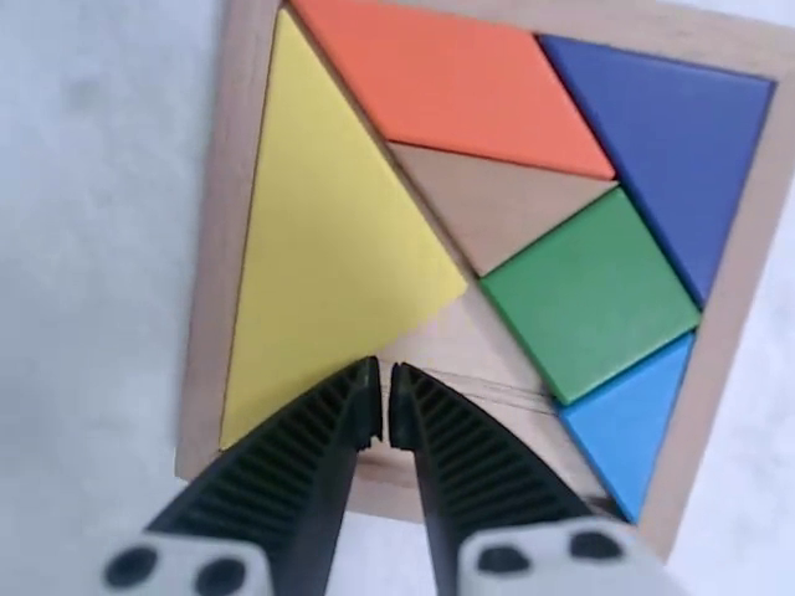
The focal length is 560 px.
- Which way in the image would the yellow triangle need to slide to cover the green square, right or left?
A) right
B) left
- A
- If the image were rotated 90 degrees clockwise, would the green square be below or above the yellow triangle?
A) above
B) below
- B
